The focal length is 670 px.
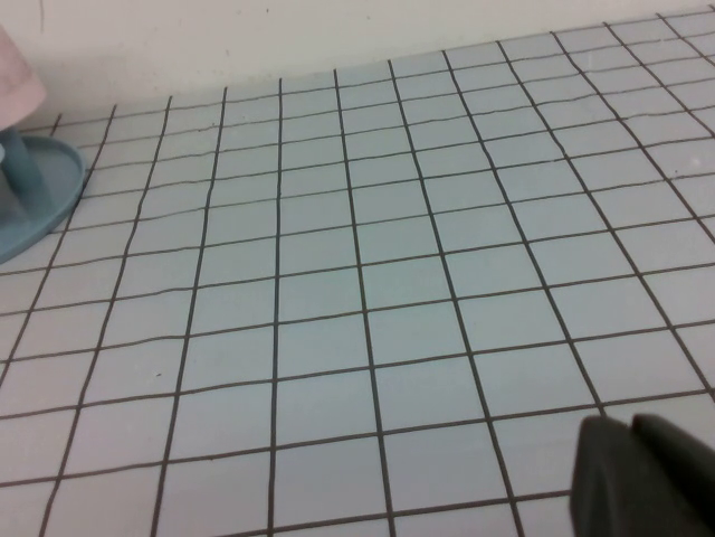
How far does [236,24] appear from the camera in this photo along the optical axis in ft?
1.621

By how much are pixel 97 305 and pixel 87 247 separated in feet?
0.174

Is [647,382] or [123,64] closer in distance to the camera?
[647,382]

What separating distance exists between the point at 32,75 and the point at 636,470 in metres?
0.399

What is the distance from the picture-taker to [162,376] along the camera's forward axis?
0.306 metres

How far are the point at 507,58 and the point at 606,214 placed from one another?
19.7 cm

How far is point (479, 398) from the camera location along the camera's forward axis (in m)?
0.280

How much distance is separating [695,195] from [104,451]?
12.65 inches

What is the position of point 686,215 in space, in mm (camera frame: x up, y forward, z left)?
(32, 355, -176)

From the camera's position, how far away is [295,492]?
0.839 ft

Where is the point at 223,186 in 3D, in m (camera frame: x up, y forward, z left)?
(0.056, 0.417, 0.077)

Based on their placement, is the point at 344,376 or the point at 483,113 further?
the point at 483,113

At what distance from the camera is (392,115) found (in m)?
0.463

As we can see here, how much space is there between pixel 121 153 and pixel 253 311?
7.61 inches

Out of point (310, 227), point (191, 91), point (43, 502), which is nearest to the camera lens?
point (43, 502)

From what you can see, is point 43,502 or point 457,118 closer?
point 43,502

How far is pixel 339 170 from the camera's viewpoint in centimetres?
41.9

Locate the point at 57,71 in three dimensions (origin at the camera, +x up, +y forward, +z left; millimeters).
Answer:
(151, 498, 212)

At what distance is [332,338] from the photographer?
0.313 meters

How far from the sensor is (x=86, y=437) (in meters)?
0.285

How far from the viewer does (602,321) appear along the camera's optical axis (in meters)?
0.305

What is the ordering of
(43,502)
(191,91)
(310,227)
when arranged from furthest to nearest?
(191,91) > (310,227) > (43,502)

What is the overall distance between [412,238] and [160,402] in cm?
15.4
